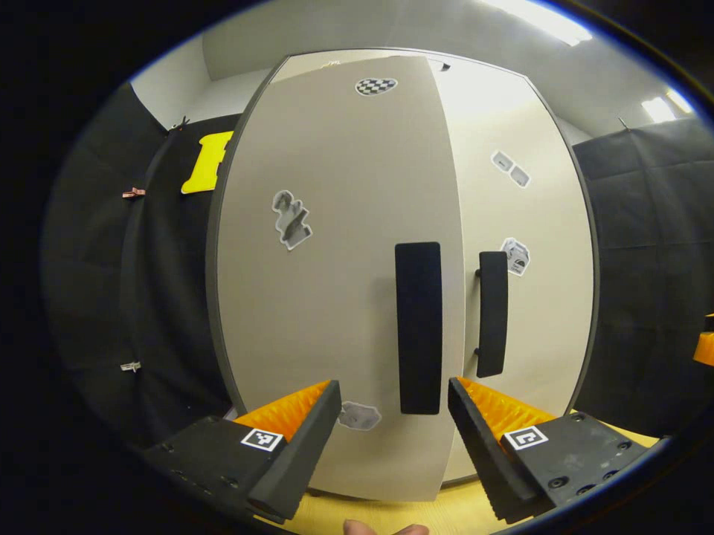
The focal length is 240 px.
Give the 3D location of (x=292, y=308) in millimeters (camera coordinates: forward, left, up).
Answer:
(197, 56, -40)

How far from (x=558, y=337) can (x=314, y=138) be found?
398mm

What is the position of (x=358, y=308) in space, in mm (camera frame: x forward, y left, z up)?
(180, -1, -36)

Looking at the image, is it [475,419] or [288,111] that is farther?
[288,111]

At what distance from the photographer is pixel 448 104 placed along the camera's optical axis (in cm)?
22.9

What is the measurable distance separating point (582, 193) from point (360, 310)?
0.391m

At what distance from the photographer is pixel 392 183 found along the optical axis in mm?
175

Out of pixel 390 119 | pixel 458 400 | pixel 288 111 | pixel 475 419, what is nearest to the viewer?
pixel 475 419

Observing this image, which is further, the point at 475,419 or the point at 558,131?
the point at 558,131

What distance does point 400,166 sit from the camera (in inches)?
6.84

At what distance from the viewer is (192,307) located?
2.175ft

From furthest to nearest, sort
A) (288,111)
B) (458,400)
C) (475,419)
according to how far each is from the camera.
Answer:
1. (288,111)
2. (458,400)
3. (475,419)

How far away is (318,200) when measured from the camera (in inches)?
7.62

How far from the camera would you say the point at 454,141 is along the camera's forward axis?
8.82 inches

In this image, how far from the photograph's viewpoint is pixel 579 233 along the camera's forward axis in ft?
0.745

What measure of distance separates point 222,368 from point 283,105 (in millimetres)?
364

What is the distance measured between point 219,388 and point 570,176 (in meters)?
1.166

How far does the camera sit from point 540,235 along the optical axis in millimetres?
224

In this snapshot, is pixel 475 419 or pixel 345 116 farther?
pixel 345 116

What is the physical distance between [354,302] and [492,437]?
141 millimetres

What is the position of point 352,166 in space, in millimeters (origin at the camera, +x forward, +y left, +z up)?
(186, 7, 98)

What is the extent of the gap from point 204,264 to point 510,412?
851 mm

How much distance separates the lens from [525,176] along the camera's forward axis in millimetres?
226
